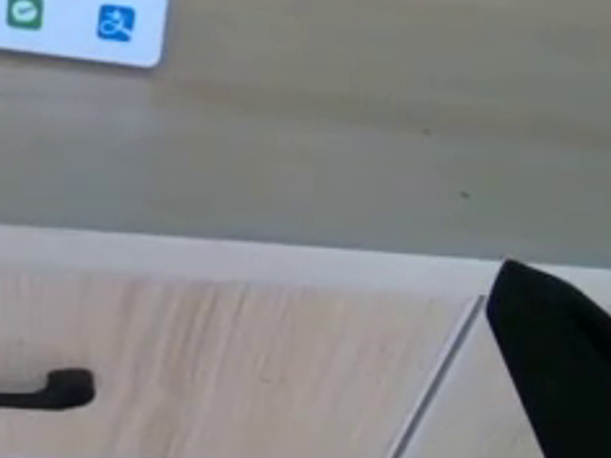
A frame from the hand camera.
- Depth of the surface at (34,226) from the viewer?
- 32.2cm.
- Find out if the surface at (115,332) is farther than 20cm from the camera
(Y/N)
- Y.
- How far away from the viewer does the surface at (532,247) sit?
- 39.8cm.
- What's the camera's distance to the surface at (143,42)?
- 42.9cm.
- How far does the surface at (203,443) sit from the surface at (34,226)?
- 15.4cm.
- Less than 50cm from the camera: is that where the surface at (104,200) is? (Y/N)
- Y.
